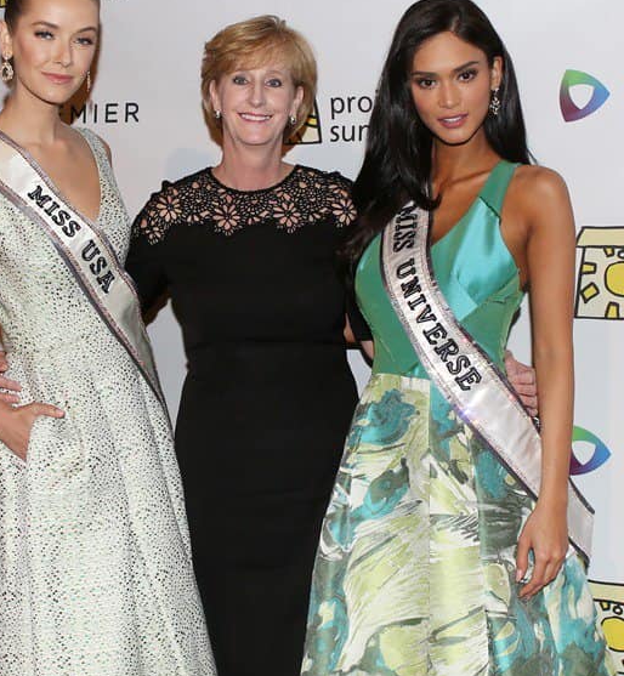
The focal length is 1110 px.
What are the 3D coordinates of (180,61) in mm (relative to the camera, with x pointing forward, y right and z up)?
(2415, -285, 599)

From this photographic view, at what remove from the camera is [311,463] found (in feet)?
6.30

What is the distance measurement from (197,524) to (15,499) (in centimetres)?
33

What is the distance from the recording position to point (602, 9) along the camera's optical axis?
2043 millimetres

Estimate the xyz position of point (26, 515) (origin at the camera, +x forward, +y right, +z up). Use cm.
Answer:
(178, -46, -29)

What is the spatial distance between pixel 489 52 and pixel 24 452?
38.2 inches

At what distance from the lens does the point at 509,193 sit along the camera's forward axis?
1.69 metres

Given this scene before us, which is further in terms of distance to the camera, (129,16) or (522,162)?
(129,16)

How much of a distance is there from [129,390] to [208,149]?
75 cm

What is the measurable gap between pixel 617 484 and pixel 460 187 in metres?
0.72

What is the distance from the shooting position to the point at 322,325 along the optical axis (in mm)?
1934

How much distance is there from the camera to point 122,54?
247 cm

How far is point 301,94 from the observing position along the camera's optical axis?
1.97 meters

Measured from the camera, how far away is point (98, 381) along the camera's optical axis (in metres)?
1.84

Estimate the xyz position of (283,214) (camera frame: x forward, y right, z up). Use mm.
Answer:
(1925, -50, 214)

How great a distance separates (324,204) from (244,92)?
0.23 m

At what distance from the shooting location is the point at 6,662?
178 centimetres

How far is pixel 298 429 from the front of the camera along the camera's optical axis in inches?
75.2

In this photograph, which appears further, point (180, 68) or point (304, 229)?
point (180, 68)

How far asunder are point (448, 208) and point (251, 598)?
76 cm

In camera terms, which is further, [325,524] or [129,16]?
[129,16]
